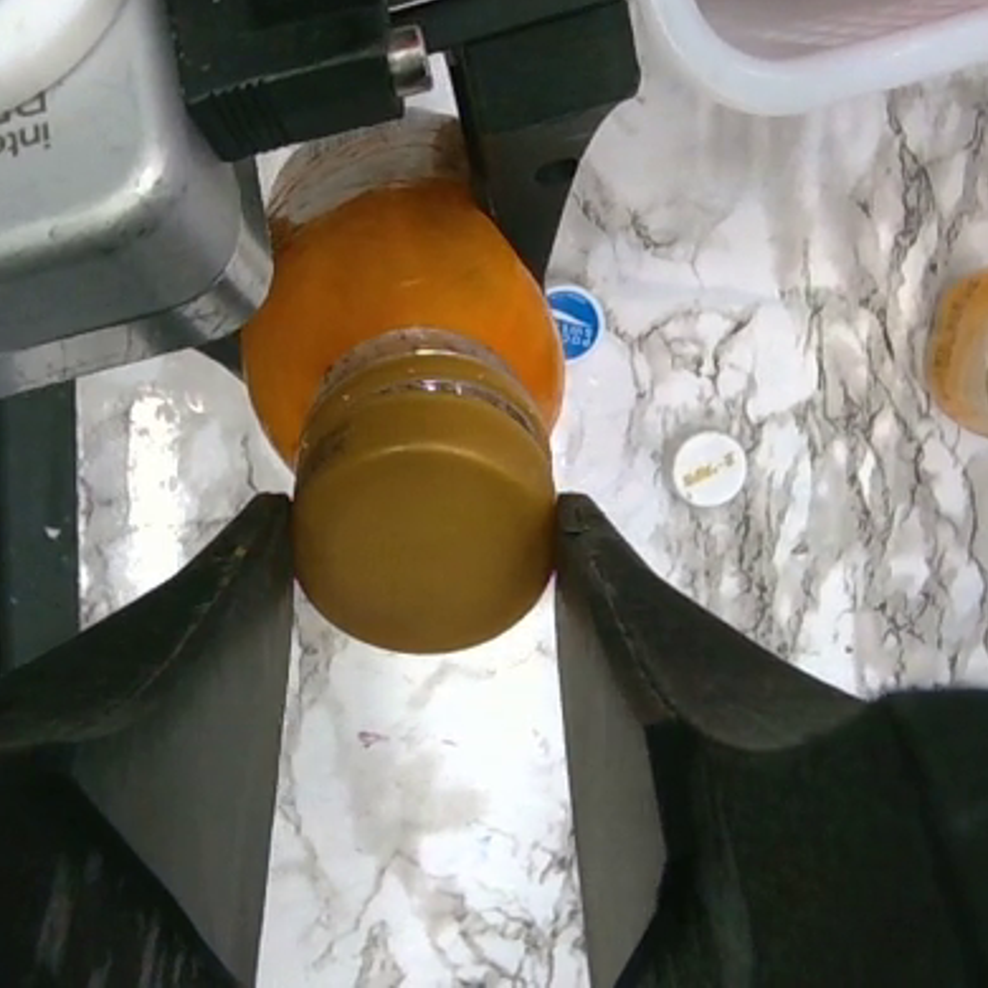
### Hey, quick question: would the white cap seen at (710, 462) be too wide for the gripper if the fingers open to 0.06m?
no

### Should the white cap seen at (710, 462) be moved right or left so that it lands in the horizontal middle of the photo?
left

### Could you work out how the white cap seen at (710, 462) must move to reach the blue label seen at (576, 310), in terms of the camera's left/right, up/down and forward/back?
left 0.051m, up 0.055m and back 0.016m

